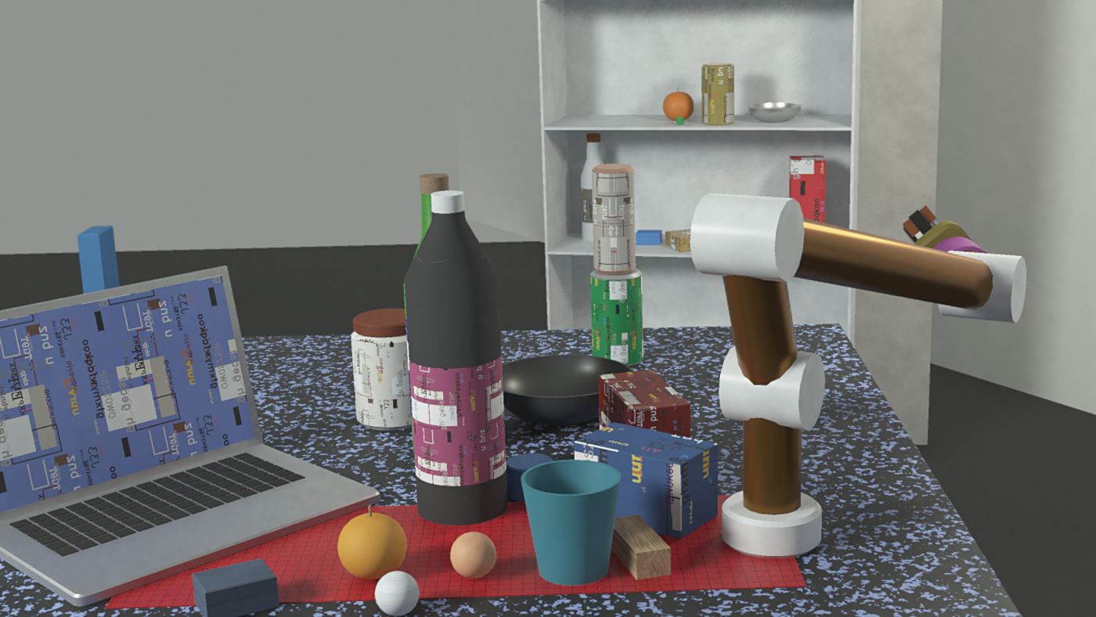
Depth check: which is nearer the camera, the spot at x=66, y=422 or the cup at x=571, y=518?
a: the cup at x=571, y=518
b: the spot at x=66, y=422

a

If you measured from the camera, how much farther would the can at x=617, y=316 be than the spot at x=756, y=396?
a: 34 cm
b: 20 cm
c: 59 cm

c

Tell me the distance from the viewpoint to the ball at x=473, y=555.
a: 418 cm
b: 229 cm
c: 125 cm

c

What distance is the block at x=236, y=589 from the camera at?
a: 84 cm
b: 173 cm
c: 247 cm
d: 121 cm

d

